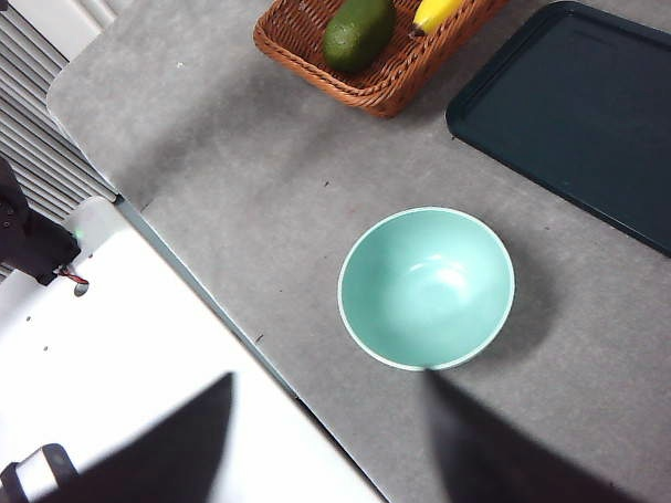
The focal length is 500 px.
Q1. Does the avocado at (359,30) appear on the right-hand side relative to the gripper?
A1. Yes

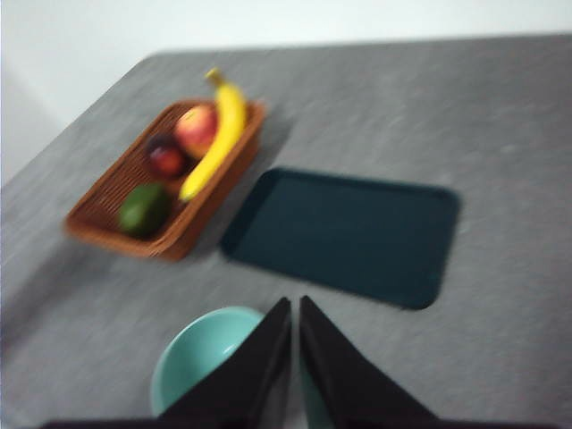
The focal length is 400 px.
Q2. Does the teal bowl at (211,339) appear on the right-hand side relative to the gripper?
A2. No

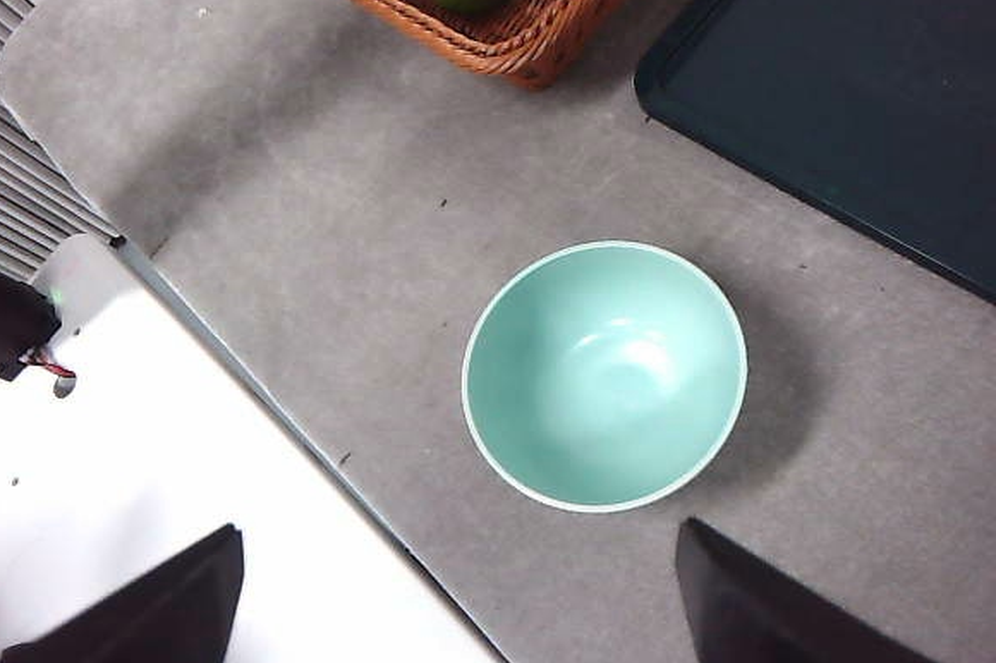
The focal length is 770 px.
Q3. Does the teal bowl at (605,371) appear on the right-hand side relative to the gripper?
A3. Yes

